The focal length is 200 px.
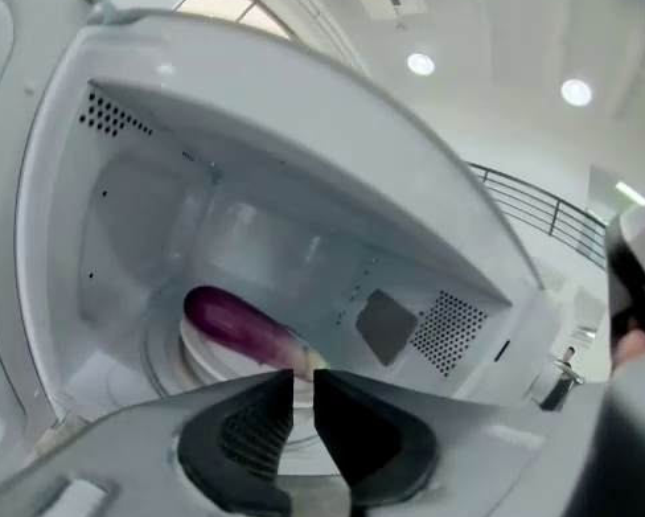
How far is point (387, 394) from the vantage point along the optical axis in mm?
71

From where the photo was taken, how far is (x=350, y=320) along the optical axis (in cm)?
30.9

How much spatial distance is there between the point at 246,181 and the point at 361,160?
249 mm

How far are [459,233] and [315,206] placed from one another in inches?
8.73

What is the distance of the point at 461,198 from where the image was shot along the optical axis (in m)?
0.085

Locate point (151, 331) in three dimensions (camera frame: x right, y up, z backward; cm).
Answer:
(-16.0, -6.6, -14.2)

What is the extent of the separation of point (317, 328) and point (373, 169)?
32.5 centimetres

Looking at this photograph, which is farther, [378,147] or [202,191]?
[202,191]

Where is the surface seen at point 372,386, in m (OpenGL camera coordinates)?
(0.023, -0.057, -0.078)

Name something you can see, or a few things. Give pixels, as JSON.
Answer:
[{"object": "purple eggplant", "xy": [233, 324]}]

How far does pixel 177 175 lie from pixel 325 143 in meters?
0.189

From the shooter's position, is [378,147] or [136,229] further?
[136,229]

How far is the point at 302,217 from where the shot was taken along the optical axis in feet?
1.085

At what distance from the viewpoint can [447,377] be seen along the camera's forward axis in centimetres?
14.1

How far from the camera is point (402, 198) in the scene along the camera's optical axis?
79 mm

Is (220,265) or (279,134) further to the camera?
(220,265)

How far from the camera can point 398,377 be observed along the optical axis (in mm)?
182

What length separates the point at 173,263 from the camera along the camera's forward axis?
24.6 centimetres
